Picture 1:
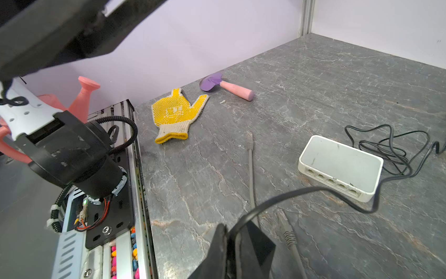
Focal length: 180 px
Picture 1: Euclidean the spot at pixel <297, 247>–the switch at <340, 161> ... 0.136 meters
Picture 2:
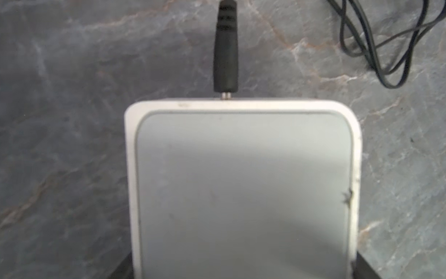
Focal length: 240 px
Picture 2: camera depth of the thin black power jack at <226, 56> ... 0.078 meters
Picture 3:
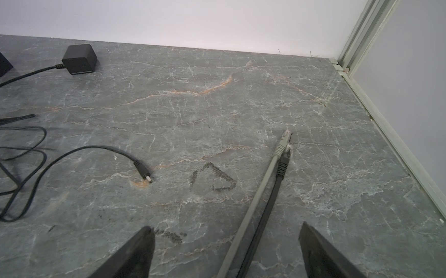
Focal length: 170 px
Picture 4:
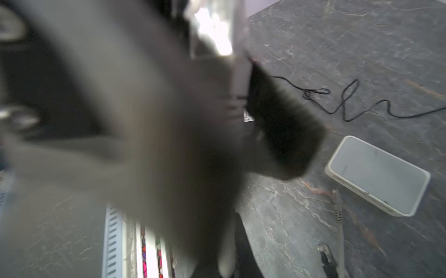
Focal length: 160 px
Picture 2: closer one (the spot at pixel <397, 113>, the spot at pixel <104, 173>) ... The spot at pixel <104, 173>
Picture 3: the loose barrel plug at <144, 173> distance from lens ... 0.186 meters
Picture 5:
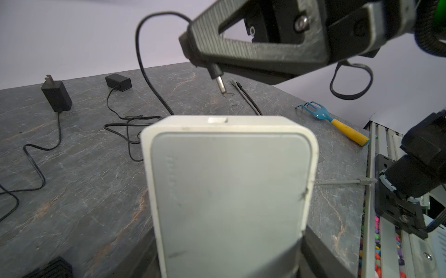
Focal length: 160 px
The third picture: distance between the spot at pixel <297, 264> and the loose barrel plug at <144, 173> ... 0.166 meters
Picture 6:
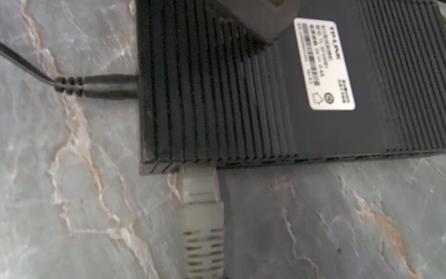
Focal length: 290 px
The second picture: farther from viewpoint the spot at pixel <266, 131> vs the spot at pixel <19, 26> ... The spot at pixel <19, 26>
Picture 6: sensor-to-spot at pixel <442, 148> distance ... 0.123 meters
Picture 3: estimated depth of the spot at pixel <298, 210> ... 0.169 meters
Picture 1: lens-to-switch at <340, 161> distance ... 0.269 meters
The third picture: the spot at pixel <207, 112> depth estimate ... 0.252 meters
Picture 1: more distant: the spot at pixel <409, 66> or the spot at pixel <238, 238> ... The spot at pixel <409, 66>
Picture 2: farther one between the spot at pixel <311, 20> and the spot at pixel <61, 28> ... The spot at pixel <311, 20>
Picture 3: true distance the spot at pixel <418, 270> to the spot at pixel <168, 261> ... 0.211 meters
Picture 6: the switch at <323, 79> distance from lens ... 0.113 meters
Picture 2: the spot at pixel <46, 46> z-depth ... 0.101 meters
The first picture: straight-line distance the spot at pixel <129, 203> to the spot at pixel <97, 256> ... 0.075 meters
